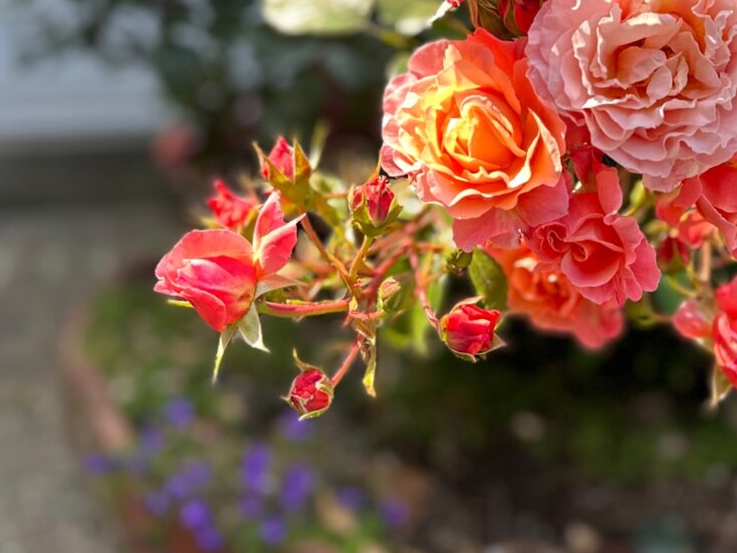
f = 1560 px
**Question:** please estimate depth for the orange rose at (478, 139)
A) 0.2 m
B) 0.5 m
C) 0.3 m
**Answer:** B

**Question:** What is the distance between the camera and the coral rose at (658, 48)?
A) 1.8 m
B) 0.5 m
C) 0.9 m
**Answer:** B

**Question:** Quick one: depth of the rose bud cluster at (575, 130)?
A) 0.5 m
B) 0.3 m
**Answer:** A

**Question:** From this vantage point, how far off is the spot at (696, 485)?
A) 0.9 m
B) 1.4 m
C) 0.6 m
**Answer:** B

